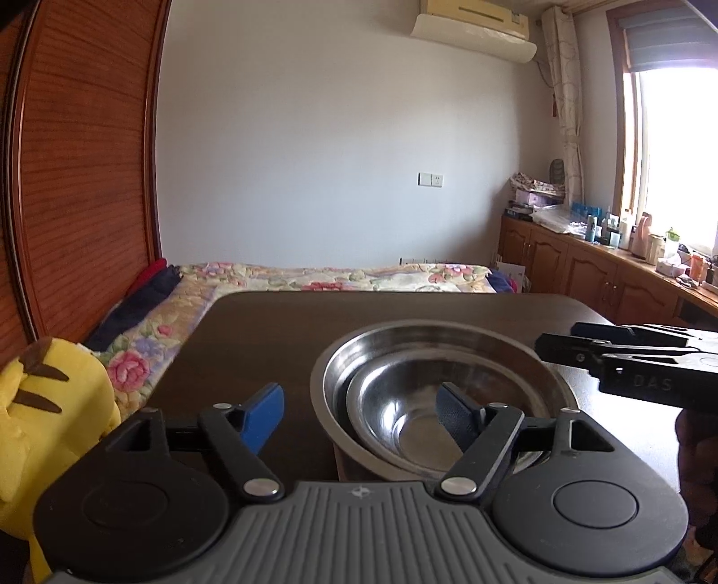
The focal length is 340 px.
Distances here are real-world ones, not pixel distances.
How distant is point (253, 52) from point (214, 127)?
0.567 m

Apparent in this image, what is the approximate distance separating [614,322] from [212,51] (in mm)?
2759

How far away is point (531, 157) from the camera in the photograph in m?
2.049

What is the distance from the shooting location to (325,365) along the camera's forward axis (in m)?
0.209

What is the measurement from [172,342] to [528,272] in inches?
77.83

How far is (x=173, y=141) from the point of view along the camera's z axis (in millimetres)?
1712

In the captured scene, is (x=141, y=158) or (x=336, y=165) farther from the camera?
(x=336, y=165)

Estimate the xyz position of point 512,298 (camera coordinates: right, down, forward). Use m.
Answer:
(0.268, -0.033, 0.576)

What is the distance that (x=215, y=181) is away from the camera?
6.178ft

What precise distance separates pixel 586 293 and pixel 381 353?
1.642 m

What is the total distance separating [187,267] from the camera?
1.281 meters

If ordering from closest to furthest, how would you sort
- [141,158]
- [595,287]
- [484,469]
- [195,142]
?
[484,469] → [141,158] → [595,287] → [195,142]

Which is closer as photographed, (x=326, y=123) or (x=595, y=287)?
(x=595, y=287)

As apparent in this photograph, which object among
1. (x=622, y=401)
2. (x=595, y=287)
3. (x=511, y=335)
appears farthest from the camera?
(x=595, y=287)

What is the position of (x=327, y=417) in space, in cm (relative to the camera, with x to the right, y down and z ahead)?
(-1.9, 5.2, 16.8)

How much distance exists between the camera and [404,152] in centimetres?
197.2

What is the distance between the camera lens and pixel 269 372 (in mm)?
339

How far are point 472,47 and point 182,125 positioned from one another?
1.987 m

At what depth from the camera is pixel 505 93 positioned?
183.7cm

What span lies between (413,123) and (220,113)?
48.97 inches

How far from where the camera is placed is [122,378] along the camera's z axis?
60.8 cm

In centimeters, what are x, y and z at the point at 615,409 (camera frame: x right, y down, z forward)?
(27.8, 10.2, 28.8)
